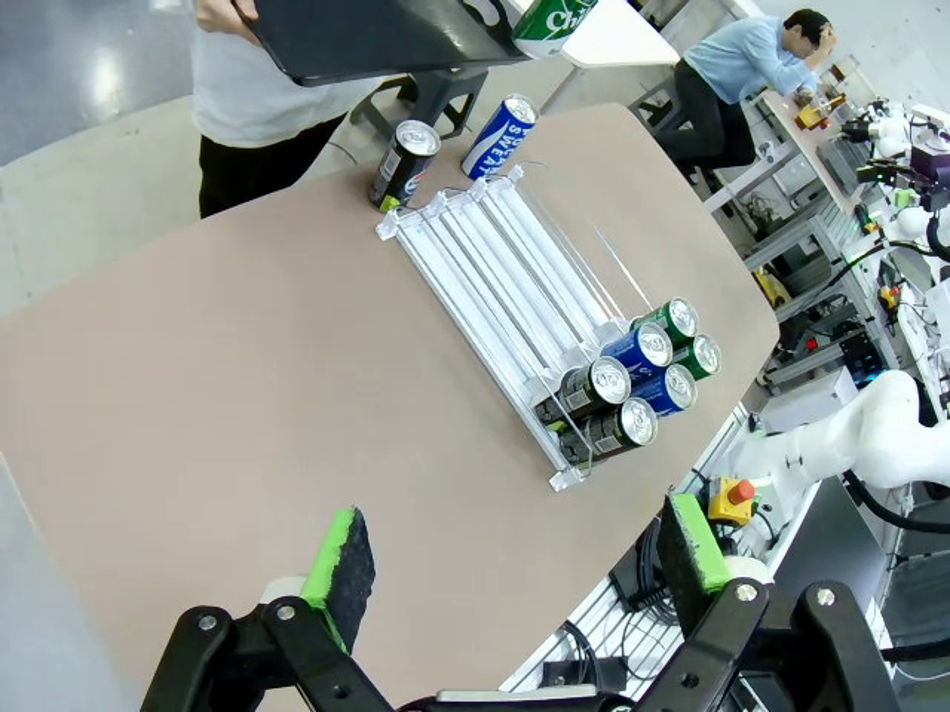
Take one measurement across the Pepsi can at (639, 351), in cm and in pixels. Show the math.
Physical span: about 5.5 cm
Edges: (628, 333), (655, 376)
Span in pixels = sqrt((655 - 628)^2 + (376 - 333)^2) = 51 px
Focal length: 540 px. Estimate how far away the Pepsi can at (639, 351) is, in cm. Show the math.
Distance = focal length * physical span / span in pixels = 540 * 5.5 / 51 = 58.2 cm
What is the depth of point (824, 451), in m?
0.81
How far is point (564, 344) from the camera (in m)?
0.69
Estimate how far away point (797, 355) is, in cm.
236.9
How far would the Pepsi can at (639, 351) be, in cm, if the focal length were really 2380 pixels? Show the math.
Distance = focal length * physical span / span in pixels = 2380 * 5.5 / 51 = 256.7 cm
